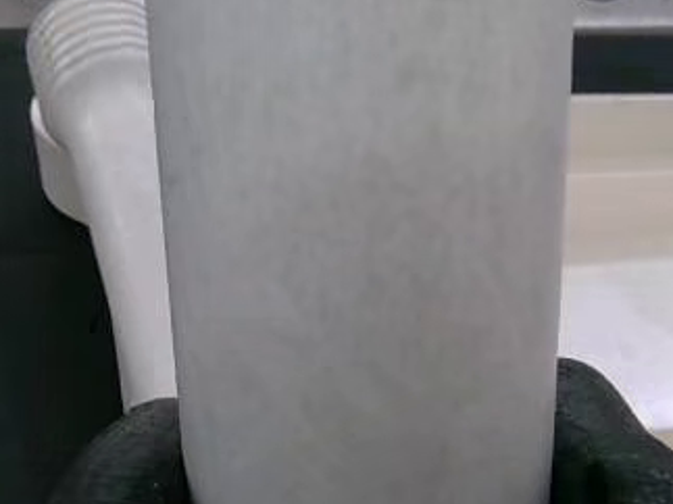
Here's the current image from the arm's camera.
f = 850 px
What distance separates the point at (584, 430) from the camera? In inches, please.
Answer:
approx. 2.9 inches
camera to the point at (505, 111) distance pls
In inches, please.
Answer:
approx. 2.5 inches
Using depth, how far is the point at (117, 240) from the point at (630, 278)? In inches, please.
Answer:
approx. 8.0 inches
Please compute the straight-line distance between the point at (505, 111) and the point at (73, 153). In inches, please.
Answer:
approx. 10.4 inches
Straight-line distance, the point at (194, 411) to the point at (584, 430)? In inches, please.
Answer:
approx. 1.4 inches
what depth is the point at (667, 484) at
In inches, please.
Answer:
approx. 2.6 inches
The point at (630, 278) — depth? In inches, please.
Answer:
approx. 13.6 inches
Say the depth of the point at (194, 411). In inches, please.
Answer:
approx. 2.8 inches
